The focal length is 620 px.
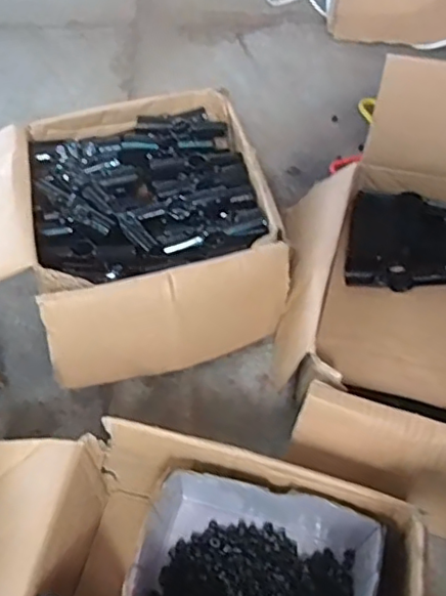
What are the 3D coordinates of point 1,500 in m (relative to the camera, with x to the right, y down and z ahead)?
(-0.209, 0.191, 0.560)

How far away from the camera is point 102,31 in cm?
129.0

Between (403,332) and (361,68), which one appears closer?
(403,332)

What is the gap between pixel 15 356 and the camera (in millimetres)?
795

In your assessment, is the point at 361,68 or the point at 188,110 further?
the point at 361,68

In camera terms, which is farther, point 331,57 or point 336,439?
point 331,57

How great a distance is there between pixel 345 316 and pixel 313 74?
0.63m

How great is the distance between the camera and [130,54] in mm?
1235

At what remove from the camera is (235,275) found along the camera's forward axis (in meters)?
0.75

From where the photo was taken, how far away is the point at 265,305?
79.3 cm

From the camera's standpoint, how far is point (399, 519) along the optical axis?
22.14 inches

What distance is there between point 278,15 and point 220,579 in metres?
1.12

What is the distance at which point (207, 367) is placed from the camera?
790mm

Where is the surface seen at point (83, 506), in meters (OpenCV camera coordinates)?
(-0.139, 0.207, 0.593)

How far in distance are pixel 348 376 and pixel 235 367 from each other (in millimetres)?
153

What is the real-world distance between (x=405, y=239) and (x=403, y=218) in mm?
31

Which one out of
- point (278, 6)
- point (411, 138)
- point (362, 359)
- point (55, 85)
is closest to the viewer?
point (362, 359)

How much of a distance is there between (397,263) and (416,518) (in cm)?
33.8

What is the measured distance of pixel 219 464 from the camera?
0.60 metres

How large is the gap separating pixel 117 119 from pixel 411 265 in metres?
0.47

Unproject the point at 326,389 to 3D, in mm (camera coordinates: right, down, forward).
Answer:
(104, 94, 626)

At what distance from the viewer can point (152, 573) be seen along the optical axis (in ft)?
2.03

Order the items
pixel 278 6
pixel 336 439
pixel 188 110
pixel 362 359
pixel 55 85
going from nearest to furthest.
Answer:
1. pixel 336 439
2. pixel 362 359
3. pixel 188 110
4. pixel 55 85
5. pixel 278 6
